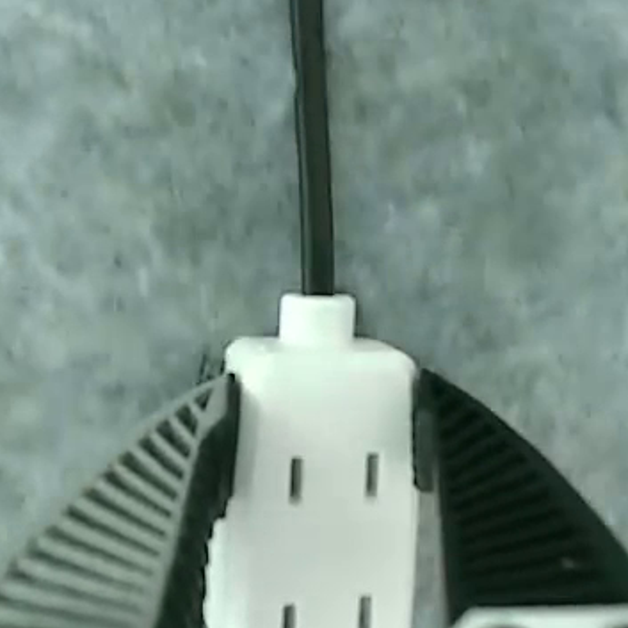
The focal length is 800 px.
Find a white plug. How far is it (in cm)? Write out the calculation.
Location: (310, 579)
Opposite edges: (236, 487), (417, 497)
Size in pixels = √((417 − 236)² + (497 − 487)²) = 181 px
Actual size ≈ 2.8 cm
Depth = focal length × actual size / size in pixels = 800 × 2.8 / 181 = 12.4 cm
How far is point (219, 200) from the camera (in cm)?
12.2
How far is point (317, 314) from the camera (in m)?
0.118
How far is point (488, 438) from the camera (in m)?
0.105
